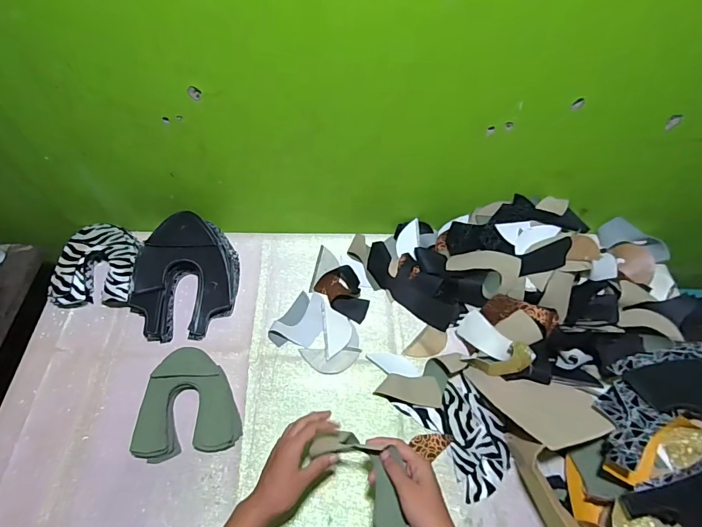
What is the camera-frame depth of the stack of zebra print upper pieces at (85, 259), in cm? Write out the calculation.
Opposite edges: (48, 299), (141, 244)
Actual span parallel to the image plane ≈ 21.9 cm
Span in the image = √((141 − 48)² + (299 − 244)²) = 108 px
Focal length ≈ 400 px
Depth = focal length × actual span / span in the image = 400 × 21.9 / 108 = 81.1 cm
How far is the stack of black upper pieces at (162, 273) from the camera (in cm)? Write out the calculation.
Opposite edges: (191, 211), (191, 339)
Actual span parallel to the image plane ≈ 24.7 cm
Span in the image = 339 − 211 = 128 px
Depth = focal length × actual span / span in the image = 400 × 24.7 / 128 = 77.2 cm
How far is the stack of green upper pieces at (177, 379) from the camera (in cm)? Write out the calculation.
Opposite edges: (176, 349), (175, 454)
Actual span parallel to the image plane ≈ 17.5 cm
Span in the image = √((176 − 175)² + (454 − 349)²) = 105 px
Depth = focal length × actual span / span in the image = 400 × 17.5 / 105 = 66.7 cm
